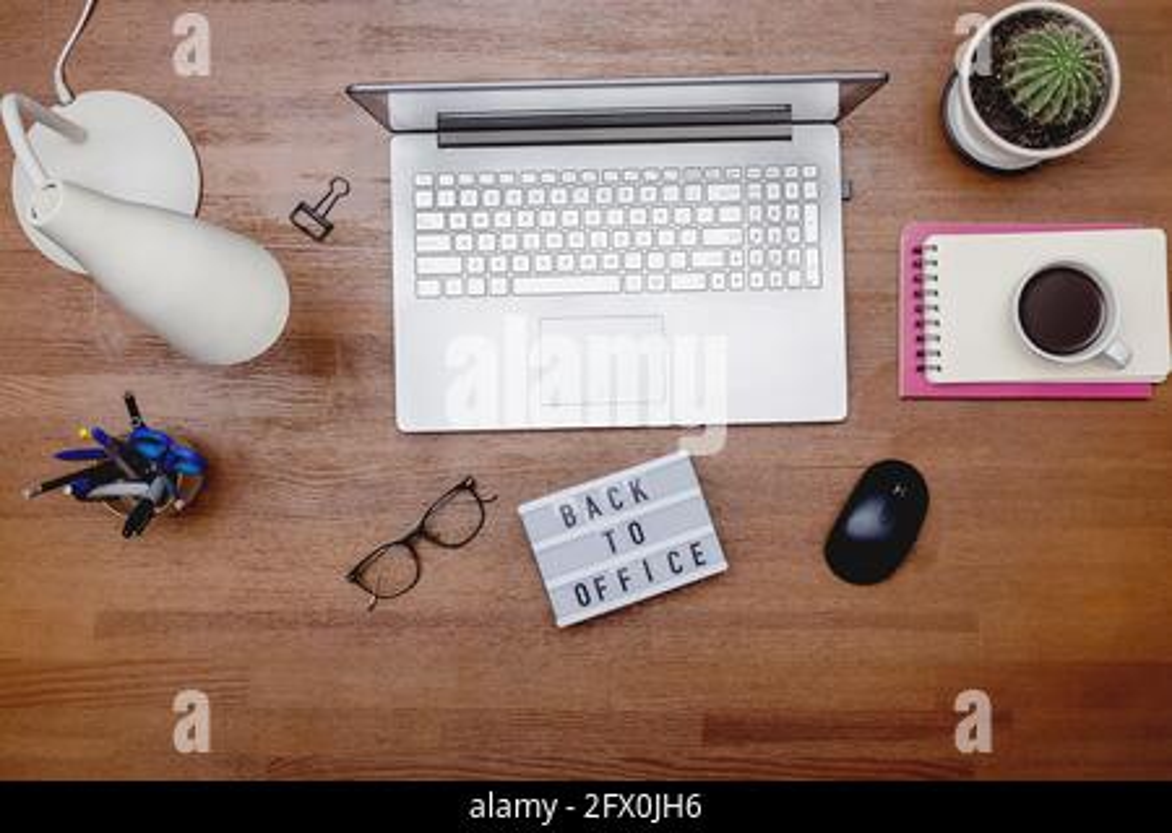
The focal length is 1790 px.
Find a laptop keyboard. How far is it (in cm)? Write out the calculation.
Position in the image: (618, 230)
Edges: (415, 240), (816, 225)
Span in pixels = √((816 − 415)² + (240 − 225)²) = 401 px
Actual span ≈ 32.7 cm
Distance from the camera = focal length × actual span / span in pixels = 1790 × 32.7 / 401 = 146.0 cm
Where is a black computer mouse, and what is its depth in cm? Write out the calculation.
Position in the image: (879, 524)
Edges: (845, 579), (910, 464)
Span in pixels = √((910 − 845)² + (579 − 464)²) = 132 px
Actual span ≈ 10.8 cm
Distance from the camera = focal length × actual span / span in pixels = 1790 × 10.8 / 132 = 146.5 cm
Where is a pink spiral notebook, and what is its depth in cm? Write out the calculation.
Position in the image: (915, 324)
Edges: (899, 277), (1149, 396)
Span in pixels = √((1149 − 899)² + (396 − 277)²) = 277 px
Actual span ≈ 22.8 cm
Distance from the camera = focal length × actual span / span in pixels = 1790 × 22.8 / 277 = 147.3 cm
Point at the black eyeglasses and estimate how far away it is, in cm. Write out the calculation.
Position in the image: (433, 529)
Edges: (363, 589), (493, 495)
Span in pixels = √((493 − 363)² + (589 − 495)²) = 160 px
Actual span ≈ 13.3 cm
Distance from the camera = focal length × actual span / span in pixels = 1790 × 13.3 / 160 = 148.8 cm
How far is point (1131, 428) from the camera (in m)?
1.473
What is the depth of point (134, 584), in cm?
148.9
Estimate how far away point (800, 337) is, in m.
1.465
